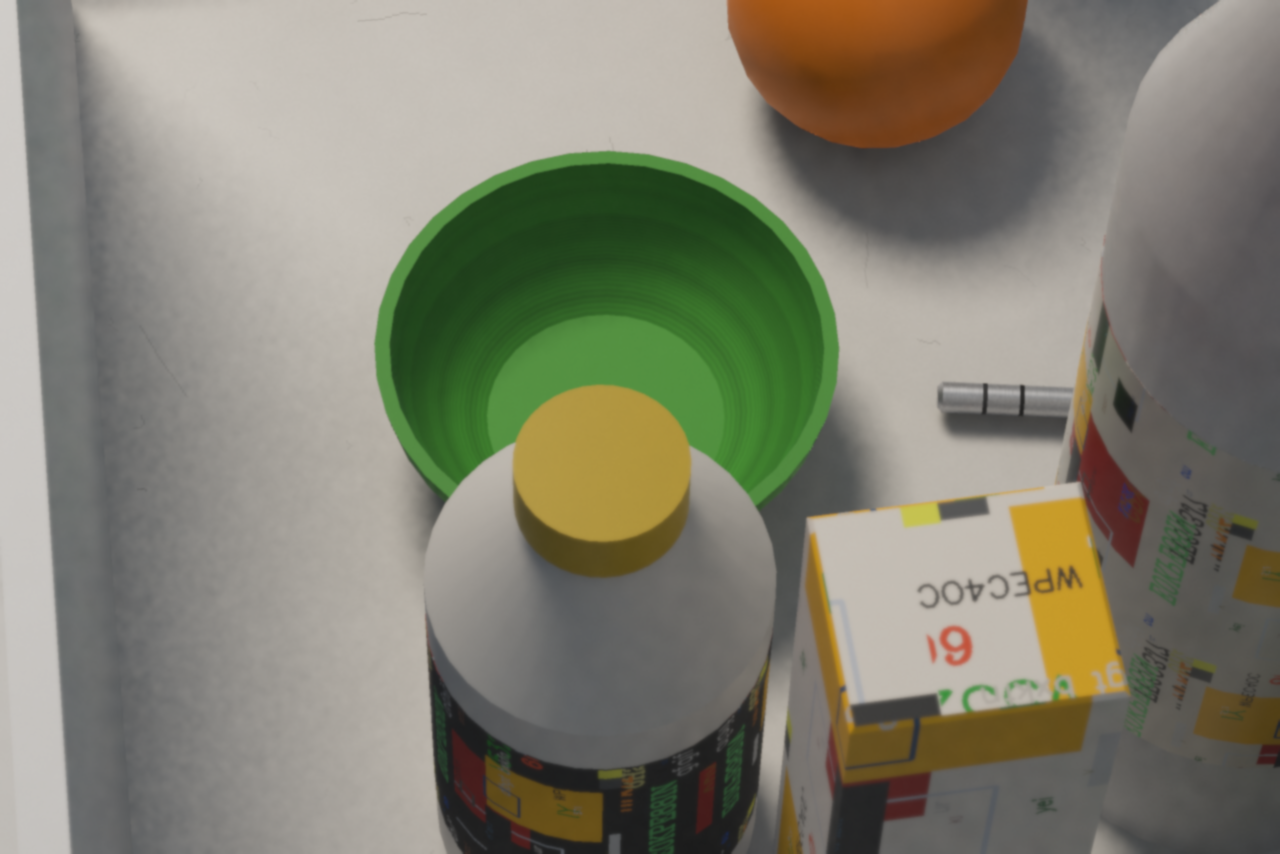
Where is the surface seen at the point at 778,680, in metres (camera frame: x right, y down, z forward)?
(0.027, 0.050, 0.871)

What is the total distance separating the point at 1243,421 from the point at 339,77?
286mm

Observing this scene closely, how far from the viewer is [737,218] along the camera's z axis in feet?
2.924

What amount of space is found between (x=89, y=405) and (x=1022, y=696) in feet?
0.818

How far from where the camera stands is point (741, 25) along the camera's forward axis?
90.6 centimetres

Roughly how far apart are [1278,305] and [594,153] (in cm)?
23.4

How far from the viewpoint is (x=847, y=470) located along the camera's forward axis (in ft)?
2.935

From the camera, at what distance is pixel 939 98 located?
2.948 ft

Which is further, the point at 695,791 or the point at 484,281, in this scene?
the point at 484,281

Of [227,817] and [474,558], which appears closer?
[474,558]

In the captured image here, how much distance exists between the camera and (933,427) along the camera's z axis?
900mm

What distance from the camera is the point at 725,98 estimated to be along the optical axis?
93.9 centimetres

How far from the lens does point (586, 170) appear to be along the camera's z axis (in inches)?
35.16

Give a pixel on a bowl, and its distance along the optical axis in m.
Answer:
(607, 310), 0.907 m

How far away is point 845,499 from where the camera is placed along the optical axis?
89.1 cm

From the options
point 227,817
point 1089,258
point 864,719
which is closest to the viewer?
point 864,719

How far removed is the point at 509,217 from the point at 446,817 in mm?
132

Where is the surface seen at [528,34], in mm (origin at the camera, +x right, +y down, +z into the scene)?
(-24, -84, 946)
